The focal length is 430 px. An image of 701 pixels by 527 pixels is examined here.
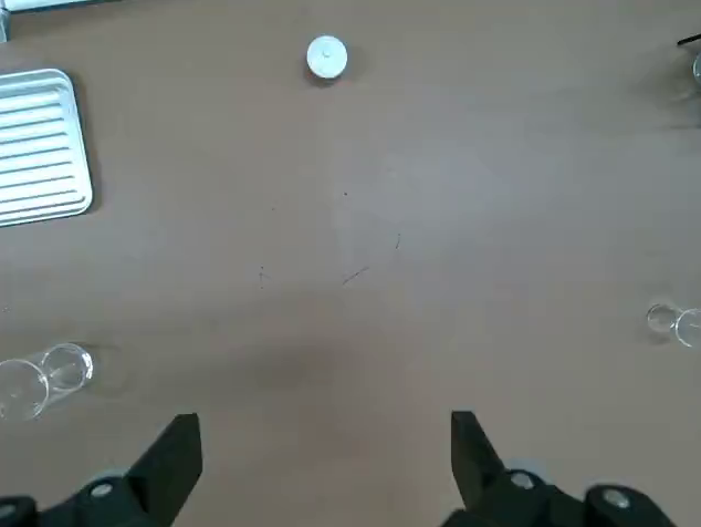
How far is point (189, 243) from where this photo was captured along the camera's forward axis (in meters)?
0.60

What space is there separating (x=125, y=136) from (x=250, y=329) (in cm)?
32.0

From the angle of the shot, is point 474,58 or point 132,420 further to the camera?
point 132,420

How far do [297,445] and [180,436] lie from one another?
540 mm

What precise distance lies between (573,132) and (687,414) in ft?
1.43

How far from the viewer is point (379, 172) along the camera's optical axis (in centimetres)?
59.2

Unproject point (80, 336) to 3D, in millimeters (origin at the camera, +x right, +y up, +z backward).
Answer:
(-390, -105, -614)

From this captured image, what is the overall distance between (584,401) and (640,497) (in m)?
0.61

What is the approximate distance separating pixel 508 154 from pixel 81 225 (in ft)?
1.99

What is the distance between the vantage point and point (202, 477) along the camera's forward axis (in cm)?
62.6

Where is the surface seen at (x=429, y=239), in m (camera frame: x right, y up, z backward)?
(0.110, 0.033, -0.597)

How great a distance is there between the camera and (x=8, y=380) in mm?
621

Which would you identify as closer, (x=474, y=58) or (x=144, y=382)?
(x=474, y=58)

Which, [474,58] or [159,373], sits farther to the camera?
[159,373]

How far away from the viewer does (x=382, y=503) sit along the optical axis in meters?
0.62

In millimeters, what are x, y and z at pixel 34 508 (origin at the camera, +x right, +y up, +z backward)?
(-74, -58, -101)

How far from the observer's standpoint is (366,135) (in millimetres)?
588

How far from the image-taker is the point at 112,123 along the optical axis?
1.946ft

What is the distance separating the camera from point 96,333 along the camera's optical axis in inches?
24.17

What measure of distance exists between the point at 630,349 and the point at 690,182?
0.25m

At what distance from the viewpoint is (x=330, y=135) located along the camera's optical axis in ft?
1.93
